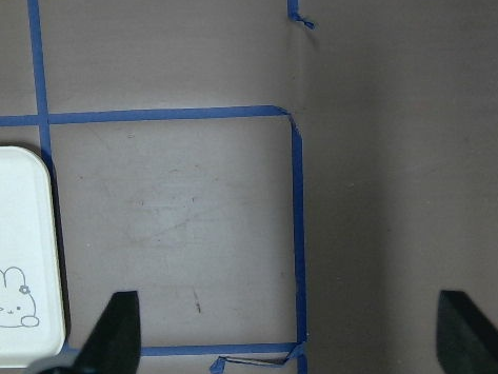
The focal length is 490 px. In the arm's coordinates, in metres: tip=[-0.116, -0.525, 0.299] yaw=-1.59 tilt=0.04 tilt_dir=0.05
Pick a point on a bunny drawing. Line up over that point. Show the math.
Bunny drawing: at (7, 301)
Where the gripper would land: (272, 160)
Gap right in the picture ≈ -0.266 m
Gap up in the picture ≈ -0.137 m
Picture right, in the arm's axes = (cos(yaw), sin(yaw)) = (cos(-1.59), sin(-1.59)) = (-0.019, -1.000)
Picture up, in the arm's axes = (-sin(yaw), cos(yaw)) = (1.000, -0.019)
Move = gap right × picture right + gap up × picture up = -0.266 × (-0.019, -1.000) + (-0.137) × (1.000, -0.019) = (-0.132, 0.269) m
New position = tip + move = (-0.116, -0.525) + (-0.132, 0.269) = (-0.248, -0.256) m
Distance to move = √((-0.132)² + 0.269²) = 0.300 m
Lined up to begin with (within 0.02 m)? 0.300 ≥ 0.02, so no
